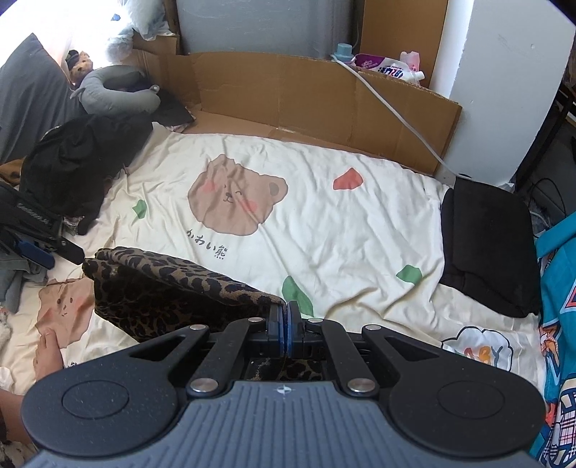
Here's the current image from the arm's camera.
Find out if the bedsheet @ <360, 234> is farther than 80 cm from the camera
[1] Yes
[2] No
2
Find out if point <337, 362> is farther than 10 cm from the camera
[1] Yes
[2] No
2
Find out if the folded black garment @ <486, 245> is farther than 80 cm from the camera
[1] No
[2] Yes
1
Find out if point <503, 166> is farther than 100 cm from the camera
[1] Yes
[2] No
2
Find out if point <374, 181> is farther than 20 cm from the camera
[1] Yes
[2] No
1
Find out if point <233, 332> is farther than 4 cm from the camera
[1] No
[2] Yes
2
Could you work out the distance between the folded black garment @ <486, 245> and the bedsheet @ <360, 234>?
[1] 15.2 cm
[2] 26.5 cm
2
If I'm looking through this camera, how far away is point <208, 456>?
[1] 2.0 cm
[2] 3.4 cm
2
